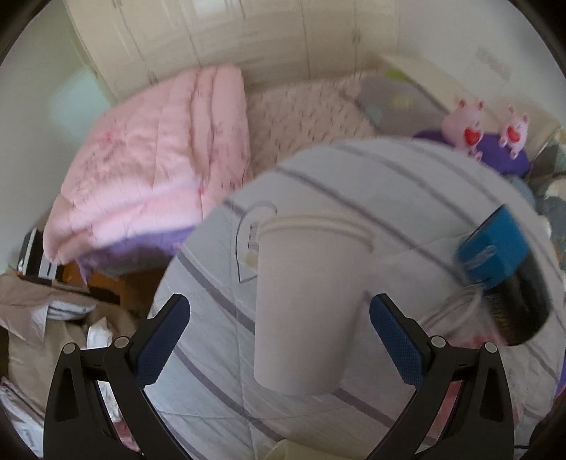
- Which is the more distant of the spot at pixel [198, 407] and the pink quilt at [152, 170]?
= pink quilt at [152, 170]
- What distance separates the white paper cup at [304, 301] from the camera, in inches? Digits only.
= 4.1
- The striped tablecloth at [407, 184] and the spot at pixel [404, 273]: which one is nearer to the camera?
= spot at pixel [404, 273]
- What is the depth value of the spot at pixel [340, 89], in inches? Digits only.
= 40.7
- Which has the lower depth value, the spot at pixel [357, 63] or the spot at pixel [192, 163]?
= spot at pixel [192, 163]
- In this picture, how far from the camera is the spot at pixel [150, 167], in inches? Digits only.
= 21.7
- For this image, determine the depth of the spot at pixel [137, 210]. In inches, please. Digits only.
= 22.4
- How distant is the pink quilt at [152, 170] from the striped tablecloth at [407, 184], in inches? Digits only.
= 24.8
